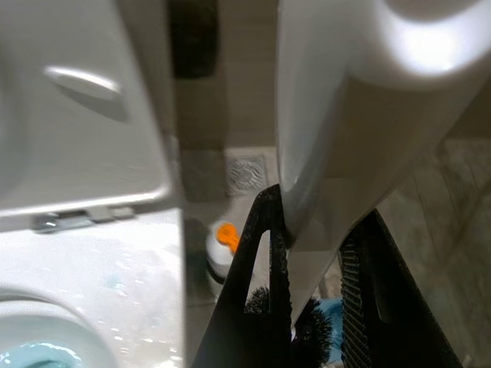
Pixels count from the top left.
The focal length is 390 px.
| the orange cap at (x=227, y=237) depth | 58.5 centimeters. |
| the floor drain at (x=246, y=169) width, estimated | 9.3 centimeters. |
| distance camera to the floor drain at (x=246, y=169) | 93.6 centimeters. |
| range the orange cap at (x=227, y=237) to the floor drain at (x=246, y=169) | 38.1 centimeters. |
